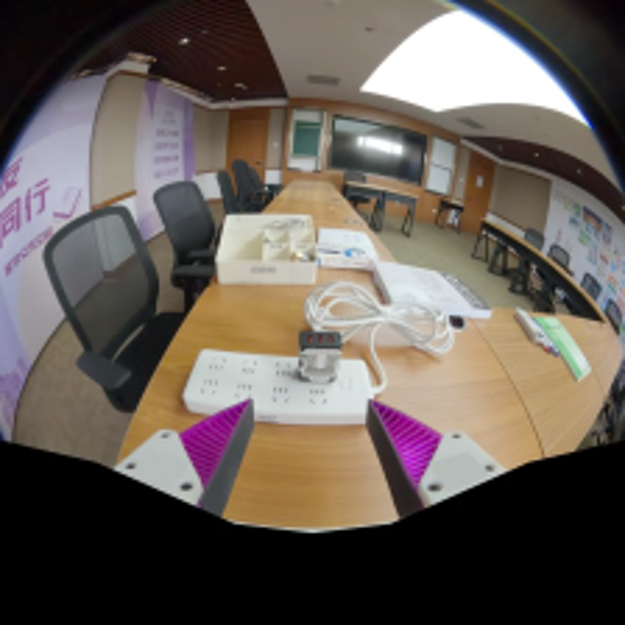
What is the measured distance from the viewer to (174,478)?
0.201ft

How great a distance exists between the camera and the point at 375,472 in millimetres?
210

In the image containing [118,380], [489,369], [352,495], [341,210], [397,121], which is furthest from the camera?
[397,121]

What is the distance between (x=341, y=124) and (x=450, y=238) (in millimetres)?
3462

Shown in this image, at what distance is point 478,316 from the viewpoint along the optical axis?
47.9 cm

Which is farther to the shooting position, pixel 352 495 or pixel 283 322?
pixel 283 322

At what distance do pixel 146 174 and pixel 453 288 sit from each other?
3.466 metres

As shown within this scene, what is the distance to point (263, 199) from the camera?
2.100 metres

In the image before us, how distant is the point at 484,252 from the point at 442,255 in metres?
1.807

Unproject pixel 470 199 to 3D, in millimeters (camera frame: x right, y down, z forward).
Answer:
(4287, -3056, 5086)

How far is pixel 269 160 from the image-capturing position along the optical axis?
4.608 metres

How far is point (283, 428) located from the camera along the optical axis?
0.251 m

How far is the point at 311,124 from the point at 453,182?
3.811 metres

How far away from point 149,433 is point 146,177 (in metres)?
3.391

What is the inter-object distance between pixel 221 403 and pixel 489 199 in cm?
782.5

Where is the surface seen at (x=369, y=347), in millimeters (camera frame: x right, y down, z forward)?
(90, 57, 379)

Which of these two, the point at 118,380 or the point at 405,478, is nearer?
the point at 405,478

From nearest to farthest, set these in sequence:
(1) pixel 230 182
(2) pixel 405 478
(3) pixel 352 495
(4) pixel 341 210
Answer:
1. (2) pixel 405 478
2. (3) pixel 352 495
3. (4) pixel 341 210
4. (1) pixel 230 182

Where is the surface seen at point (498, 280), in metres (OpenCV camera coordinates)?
(2.835, -0.477, 2.910)

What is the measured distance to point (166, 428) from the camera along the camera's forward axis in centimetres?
22.2

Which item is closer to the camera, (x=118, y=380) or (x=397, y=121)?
(x=118, y=380)

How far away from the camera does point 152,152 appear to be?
2120 millimetres

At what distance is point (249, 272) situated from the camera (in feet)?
1.624
